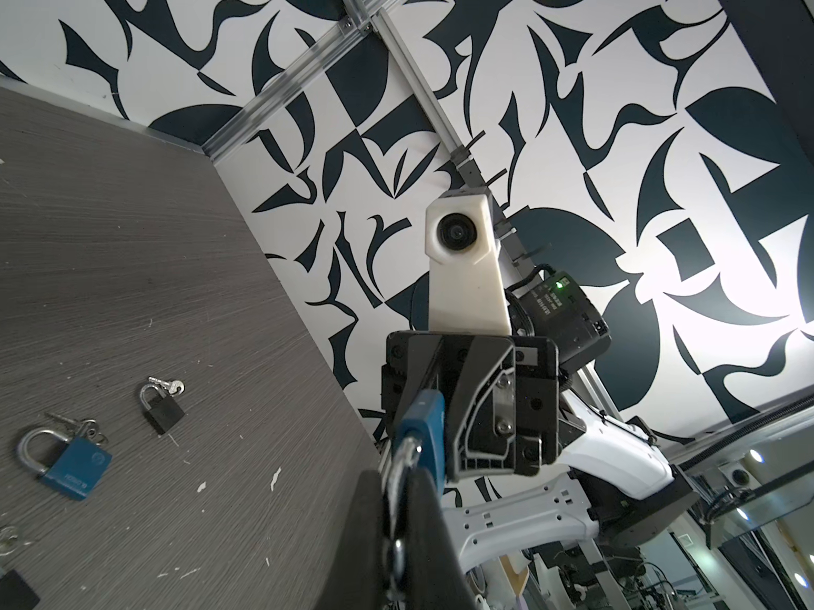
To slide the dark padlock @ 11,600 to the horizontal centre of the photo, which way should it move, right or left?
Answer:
Right
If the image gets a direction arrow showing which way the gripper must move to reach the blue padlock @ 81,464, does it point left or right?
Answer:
Left
